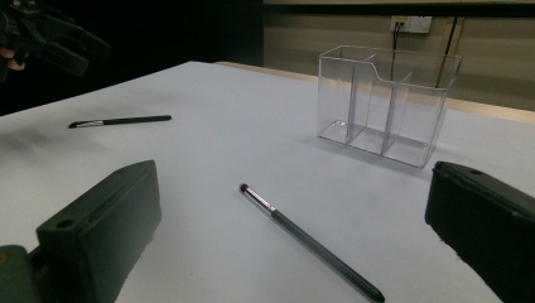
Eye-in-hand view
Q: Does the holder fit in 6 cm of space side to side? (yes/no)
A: no
